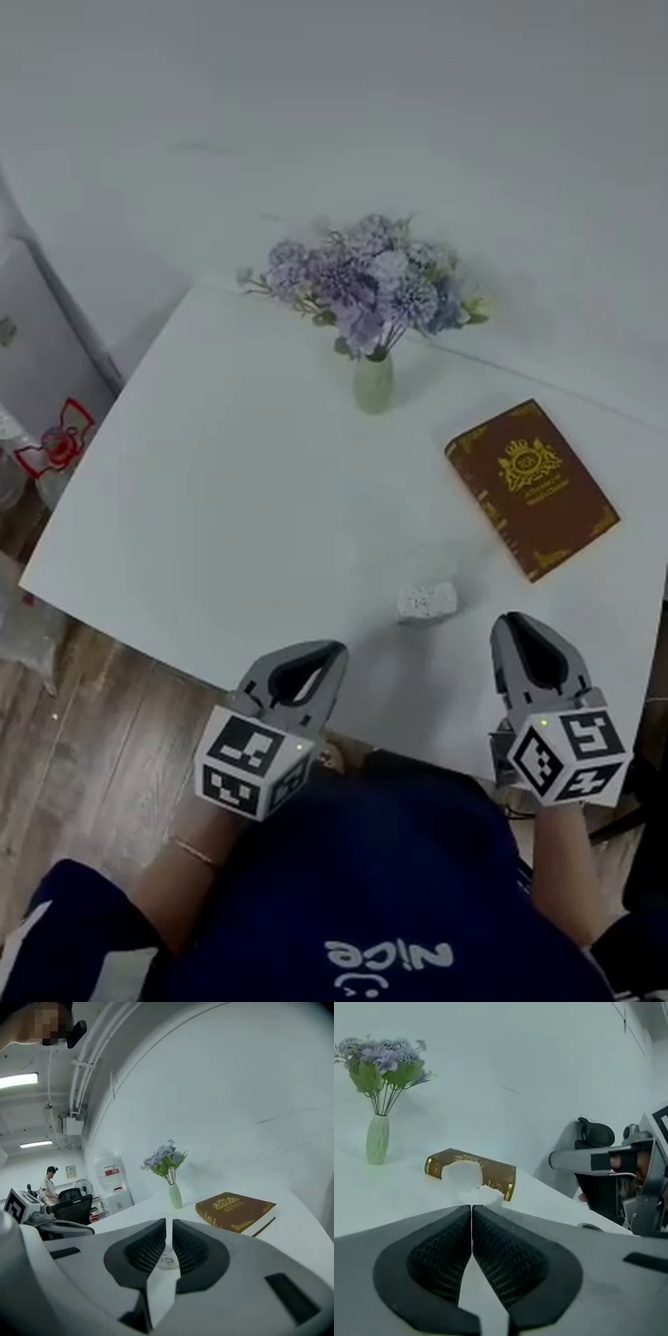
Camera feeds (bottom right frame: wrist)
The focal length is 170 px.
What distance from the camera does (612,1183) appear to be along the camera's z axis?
8.71 inches

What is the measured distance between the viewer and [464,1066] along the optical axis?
0.552 meters

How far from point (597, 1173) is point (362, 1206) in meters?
0.345

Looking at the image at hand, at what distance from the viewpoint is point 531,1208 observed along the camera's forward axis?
415 mm

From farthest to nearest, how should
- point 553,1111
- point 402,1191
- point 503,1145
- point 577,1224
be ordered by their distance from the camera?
point 553,1111
point 503,1145
point 577,1224
point 402,1191

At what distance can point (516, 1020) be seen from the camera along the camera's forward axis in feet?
1.930

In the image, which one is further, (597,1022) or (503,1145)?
(597,1022)

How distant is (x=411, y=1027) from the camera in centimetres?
39.0

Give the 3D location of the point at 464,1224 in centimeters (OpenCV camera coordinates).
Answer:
(-2.1, 3.5, 10.6)

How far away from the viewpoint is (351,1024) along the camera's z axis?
11.01 inches

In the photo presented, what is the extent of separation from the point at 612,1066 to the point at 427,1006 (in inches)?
57.90

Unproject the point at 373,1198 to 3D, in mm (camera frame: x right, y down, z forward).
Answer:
(-226, 65, 264)

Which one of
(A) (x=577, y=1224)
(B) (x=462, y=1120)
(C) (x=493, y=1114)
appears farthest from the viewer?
(C) (x=493, y=1114)

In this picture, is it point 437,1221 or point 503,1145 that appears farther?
point 503,1145

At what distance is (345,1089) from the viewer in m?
0.359

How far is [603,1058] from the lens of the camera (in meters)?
1.052

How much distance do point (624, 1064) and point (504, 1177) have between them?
175.5 cm

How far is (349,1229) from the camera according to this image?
18.2cm

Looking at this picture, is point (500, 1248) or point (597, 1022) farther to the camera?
point (597, 1022)

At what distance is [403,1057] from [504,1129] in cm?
53.5

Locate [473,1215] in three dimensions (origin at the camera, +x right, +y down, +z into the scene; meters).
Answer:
(-0.017, 0.030, 0.110)

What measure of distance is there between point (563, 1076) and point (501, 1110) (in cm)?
46.6

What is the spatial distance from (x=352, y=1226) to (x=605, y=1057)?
1631 mm
